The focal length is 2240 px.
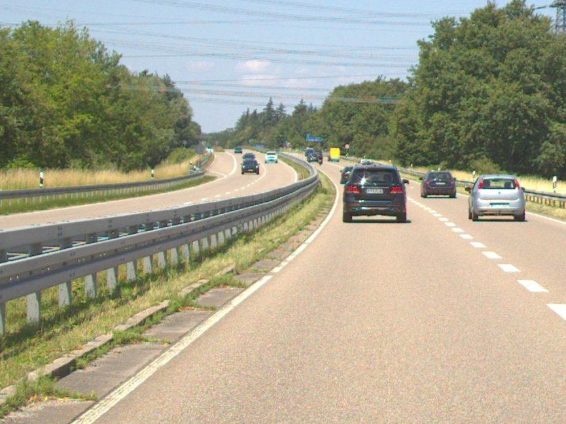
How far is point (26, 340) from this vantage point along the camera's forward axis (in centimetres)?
1808

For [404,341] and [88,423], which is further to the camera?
[404,341]

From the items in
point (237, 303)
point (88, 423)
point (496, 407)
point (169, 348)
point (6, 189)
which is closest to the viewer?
point (88, 423)

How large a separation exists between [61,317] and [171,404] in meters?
6.50

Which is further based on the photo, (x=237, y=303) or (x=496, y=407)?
(x=237, y=303)

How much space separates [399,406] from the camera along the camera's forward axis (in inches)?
561

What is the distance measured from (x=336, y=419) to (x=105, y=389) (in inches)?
82.2

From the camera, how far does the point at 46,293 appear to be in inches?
840

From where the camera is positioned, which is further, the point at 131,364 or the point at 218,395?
the point at 131,364

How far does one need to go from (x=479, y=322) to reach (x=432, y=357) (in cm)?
401

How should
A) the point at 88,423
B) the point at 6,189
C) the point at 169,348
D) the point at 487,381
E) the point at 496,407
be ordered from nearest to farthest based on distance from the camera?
the point at 88,423 < the point at 496,407 < the point at 487,381 < the point at 169,348 < the point at 6,189

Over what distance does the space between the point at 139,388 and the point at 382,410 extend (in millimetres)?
2140

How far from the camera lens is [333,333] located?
20438 millimetres

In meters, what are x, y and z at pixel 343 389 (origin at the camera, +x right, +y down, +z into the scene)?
(0.41, 1.21, 15.34)

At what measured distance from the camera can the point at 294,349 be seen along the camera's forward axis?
18.7m

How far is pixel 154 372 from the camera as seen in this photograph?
652 inches

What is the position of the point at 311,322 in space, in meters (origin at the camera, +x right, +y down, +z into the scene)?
(0.27, 1.06, 21.69)

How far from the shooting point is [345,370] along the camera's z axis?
16.8 meters

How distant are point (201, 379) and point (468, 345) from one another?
376 cm

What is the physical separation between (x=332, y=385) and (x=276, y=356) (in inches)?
97.4

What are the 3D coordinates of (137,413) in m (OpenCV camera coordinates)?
(-0.89, 1.23, 13.84)

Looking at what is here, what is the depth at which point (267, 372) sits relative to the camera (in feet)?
54.4

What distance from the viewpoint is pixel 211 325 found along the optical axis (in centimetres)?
2134
